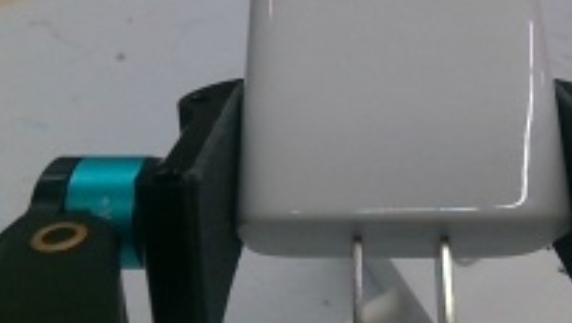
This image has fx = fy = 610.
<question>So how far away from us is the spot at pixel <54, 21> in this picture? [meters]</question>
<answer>0.379 m</answer>
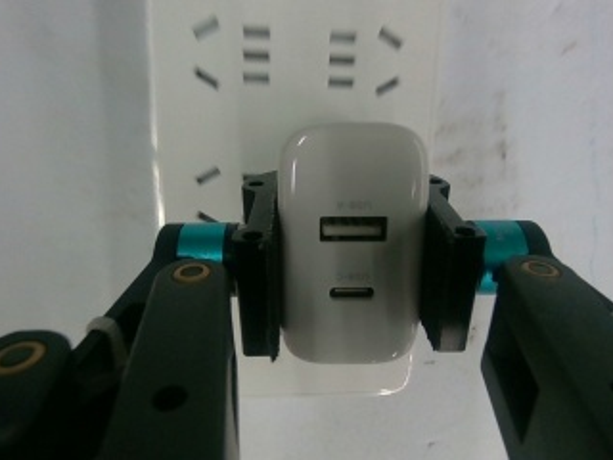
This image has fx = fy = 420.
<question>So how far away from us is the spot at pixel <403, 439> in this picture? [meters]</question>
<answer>0.190 m</answer>
